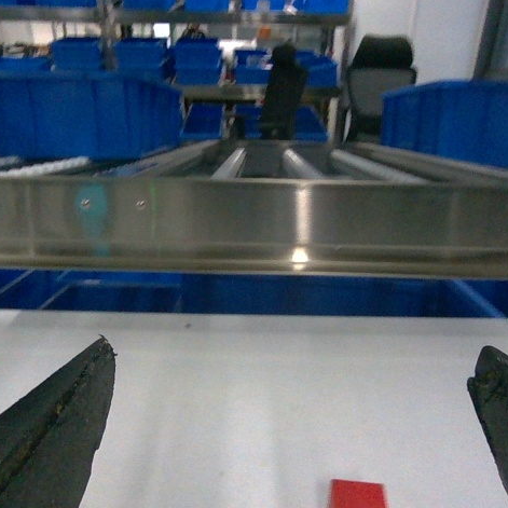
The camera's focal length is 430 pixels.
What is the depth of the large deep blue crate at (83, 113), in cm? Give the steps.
Actual span ≈ 17.0 cm
Endpoints: (83, 72), (83, 155)
Span in pixels = 155 - 72 = 83 px
Depth = focal length × actual span / span in pixels = 430 × 17.0 / 83 = 88.1 cm
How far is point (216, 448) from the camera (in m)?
0.361
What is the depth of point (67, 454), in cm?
7.9
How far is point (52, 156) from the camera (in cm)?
95.3
